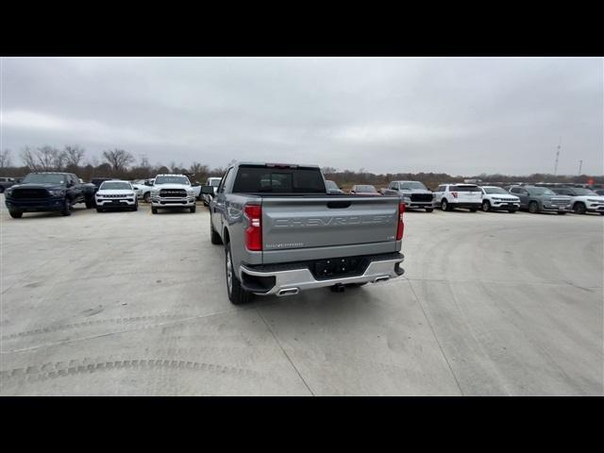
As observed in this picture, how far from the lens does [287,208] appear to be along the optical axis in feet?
9.03

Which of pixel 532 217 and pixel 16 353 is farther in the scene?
pixel 532 217

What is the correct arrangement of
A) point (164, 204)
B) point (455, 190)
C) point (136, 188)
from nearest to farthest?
1. point (164, 204)
2. point (455, 190)
3. point (136, 188)

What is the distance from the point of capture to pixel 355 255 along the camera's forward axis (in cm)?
317

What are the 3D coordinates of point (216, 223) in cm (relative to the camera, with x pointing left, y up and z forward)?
(187, 7, 586)

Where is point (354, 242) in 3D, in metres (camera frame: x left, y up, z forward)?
(-0.62, -0.18, 3.15)

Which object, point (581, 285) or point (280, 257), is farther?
point (581, 285)

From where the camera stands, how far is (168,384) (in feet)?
7.24

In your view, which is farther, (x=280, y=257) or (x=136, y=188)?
(x=136, y=188)

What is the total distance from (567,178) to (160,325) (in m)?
95.1

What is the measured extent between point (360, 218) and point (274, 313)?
5.34 feet

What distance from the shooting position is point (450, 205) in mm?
17344

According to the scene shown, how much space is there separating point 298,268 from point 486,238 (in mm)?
8427

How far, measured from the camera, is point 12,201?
10625mm

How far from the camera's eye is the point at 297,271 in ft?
9.09

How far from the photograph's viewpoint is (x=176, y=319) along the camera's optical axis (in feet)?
10.8

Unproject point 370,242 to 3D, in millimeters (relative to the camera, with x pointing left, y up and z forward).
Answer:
(-831, -189, 3252)

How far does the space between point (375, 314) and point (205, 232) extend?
22.1 feet

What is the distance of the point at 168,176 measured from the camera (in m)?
15.1

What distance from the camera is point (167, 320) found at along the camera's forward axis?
10.7ft

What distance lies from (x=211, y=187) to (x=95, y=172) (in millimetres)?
67727

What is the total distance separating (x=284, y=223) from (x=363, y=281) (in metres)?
1.17

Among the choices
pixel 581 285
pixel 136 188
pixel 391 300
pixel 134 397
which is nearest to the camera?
pixel 134 397
